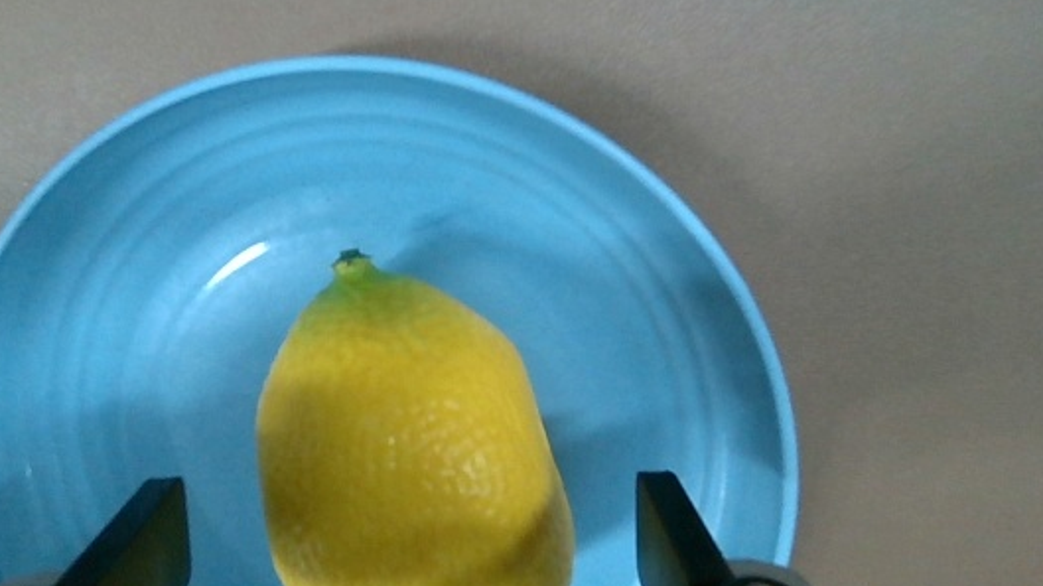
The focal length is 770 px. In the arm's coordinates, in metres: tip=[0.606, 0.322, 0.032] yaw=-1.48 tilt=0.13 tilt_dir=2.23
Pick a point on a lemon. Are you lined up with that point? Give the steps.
Lemon: pixel (411, 468)
Where the gripper would land: (413, 484)
Gap right in the image ≈ 0.005 m
Gap up in the image ≈ 0.021 m
Image right, in the arm's axes = (cos(yaw), sin(yaw)) = (cos(-1.48), sin(-1.48)) = (0.091, -0.996)
Image up, in the arm's axes = (-sin(yaw), cos(yaw)) = (0.996, 0.091)
Move = gap right · image right + gap up · image up = 0.005 · (0.091, -0.996) + 0.021 · (0.996, 0.091) = (0.021, -0.003) m
Goal = tip + move = (0.606, 0.322) + (0.021, -0.003) = (0.627, 0.319) m
Length of the move = √(0.021² + (-0.003)²) = 0.021 m
Lined up (within 0.02 m)? 0.021 ≥ 0.02, so no
